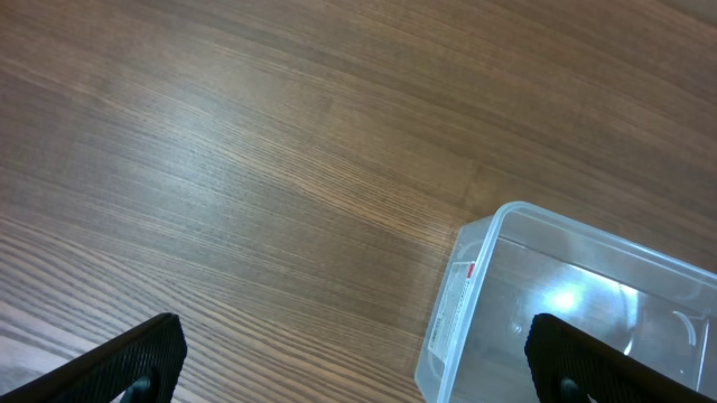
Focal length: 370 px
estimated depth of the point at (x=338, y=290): 34.4 cm
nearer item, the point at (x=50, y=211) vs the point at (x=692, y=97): the point at (x=50, y=211)
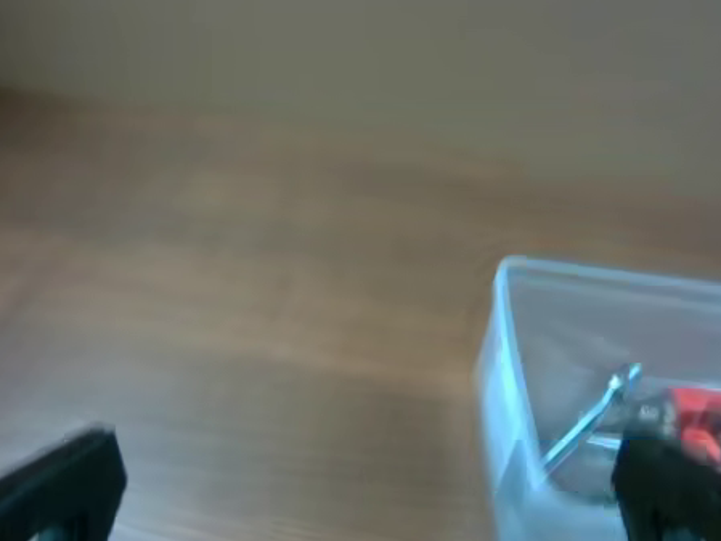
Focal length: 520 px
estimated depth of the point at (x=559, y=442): 37.1 cm
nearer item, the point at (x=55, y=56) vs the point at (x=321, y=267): the point at (x=321, y=267)
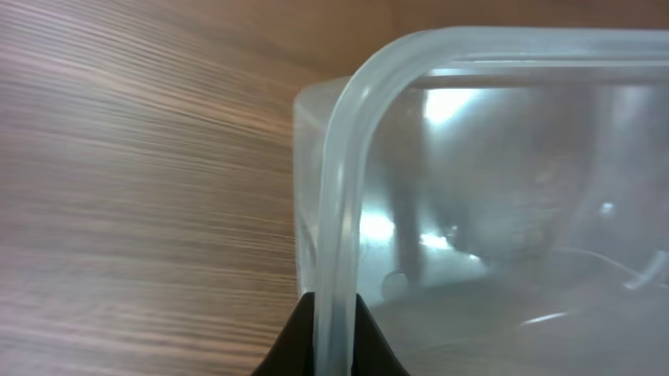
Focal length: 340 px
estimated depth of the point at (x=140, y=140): 19.9 cm
